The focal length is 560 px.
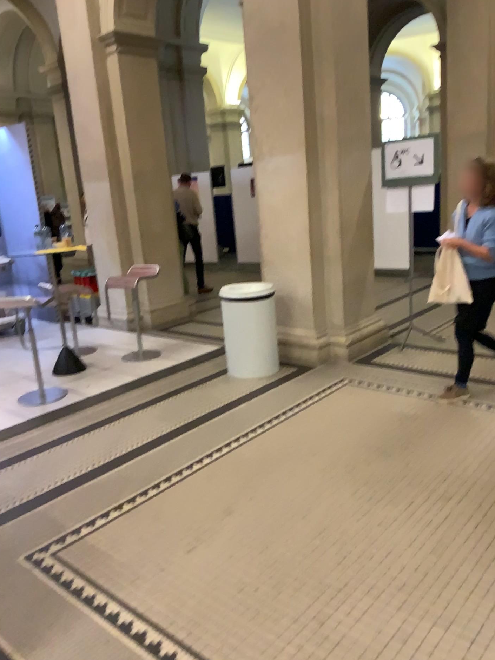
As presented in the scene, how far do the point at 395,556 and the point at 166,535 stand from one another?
3.31 feet

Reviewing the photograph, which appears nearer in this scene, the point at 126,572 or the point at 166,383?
the point at 126,572

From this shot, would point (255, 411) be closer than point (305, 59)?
Yes

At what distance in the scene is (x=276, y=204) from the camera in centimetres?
472

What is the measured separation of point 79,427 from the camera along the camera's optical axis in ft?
12.7

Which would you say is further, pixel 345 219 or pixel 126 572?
pixel 345 219

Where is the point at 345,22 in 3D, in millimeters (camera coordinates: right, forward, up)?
(767, 4386, 2410)

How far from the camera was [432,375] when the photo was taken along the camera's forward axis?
4370 mm

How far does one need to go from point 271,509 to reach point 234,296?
2136 mm

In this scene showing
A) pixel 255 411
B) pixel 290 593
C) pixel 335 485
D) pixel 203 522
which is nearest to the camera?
pixel 290 593

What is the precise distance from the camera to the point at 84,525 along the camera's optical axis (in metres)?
2.71

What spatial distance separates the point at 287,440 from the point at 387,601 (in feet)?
4.67

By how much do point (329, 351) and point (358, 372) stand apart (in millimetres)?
425

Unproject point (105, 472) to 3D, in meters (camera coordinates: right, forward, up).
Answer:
(-0.81, 3.22, -0.81)

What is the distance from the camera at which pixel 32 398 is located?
441 centimetres

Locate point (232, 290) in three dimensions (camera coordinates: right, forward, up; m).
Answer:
(-0.12, 4.58, 0.32)

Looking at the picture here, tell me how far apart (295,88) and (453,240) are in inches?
72.6

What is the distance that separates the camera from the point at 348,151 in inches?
182

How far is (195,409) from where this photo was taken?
4.06m

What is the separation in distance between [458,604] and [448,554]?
280 mm

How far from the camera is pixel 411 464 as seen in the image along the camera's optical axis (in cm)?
302

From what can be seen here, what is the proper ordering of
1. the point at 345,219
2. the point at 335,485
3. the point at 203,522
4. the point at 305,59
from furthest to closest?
1. the point at 345,219
2. the point at 305,59
3. the point at 335,485
4. the point at 203,522

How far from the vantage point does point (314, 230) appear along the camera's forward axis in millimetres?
4644
